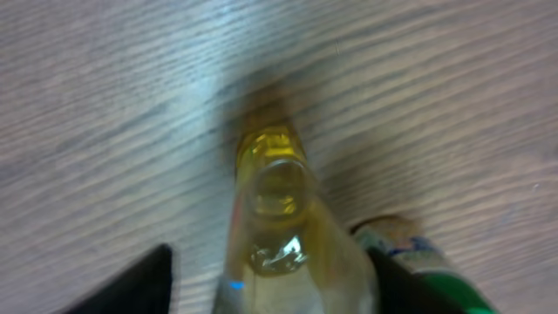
For this image, is the point at 537,164 less than 9.5 cm away from the camera? Return a boolean.
Answer:
false
what is distance of the point at 110,105 to the camera
Answer in centimetres.
Answer:
~17.1 cm
How far away from the viewer does the point at 438,255 sit (centimetres)?
Answer:
~16.8 cm
What's the range from the camera to the point at 198,60 (centimetres)?
Answer:
~16.7 cm
